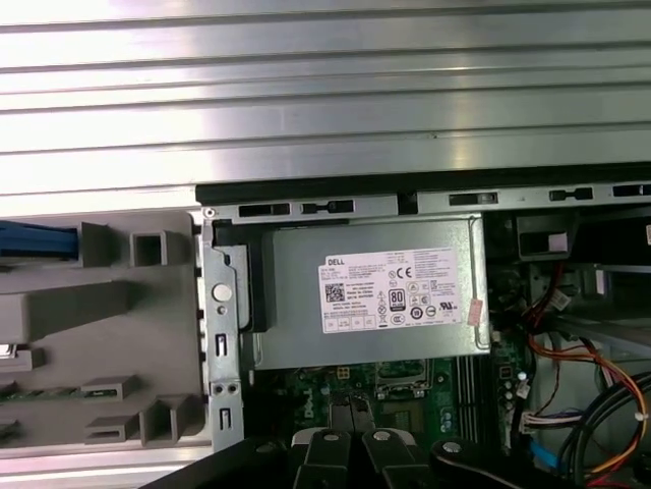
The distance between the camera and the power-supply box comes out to 22.1 cm.
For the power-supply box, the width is 7.5 cm.
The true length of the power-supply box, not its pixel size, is 11.8 cm.
